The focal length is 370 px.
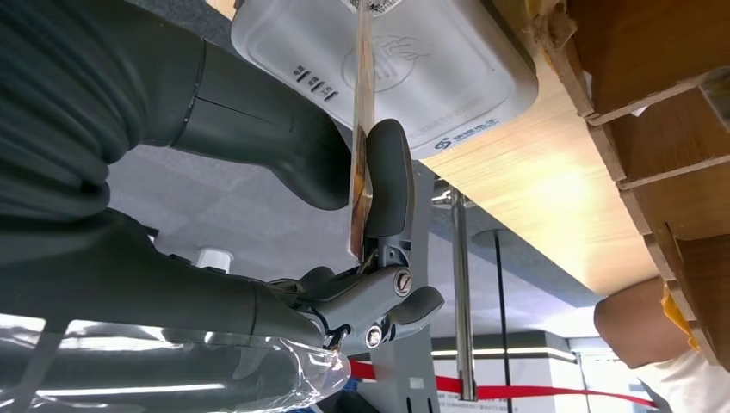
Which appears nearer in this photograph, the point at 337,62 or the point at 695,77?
the point at 695,77

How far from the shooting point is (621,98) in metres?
0.101

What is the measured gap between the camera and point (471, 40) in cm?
14.5

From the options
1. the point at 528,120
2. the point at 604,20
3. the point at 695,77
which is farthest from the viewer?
the point at 528,120

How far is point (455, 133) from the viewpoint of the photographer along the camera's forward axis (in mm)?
199

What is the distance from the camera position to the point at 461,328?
4.815ft

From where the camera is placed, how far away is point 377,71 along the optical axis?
0.163 meters

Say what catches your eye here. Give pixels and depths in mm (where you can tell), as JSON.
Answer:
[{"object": "ID card", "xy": [359, 129]}, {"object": "card reader", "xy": [413, 77], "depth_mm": 164}]

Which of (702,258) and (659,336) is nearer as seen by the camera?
(702,258)

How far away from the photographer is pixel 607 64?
109mm

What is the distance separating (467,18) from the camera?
137mm

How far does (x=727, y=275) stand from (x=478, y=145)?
0.142m

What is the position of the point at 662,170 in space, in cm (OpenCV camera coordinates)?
(8.9, -1.2, 10.9)

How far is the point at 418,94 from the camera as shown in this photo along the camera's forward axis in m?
0.173

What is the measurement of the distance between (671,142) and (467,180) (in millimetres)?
178

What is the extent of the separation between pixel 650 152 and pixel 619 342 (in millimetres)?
503

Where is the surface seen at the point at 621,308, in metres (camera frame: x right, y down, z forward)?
(0.352, 0.133, 0.502)

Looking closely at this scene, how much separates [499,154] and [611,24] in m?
0.147
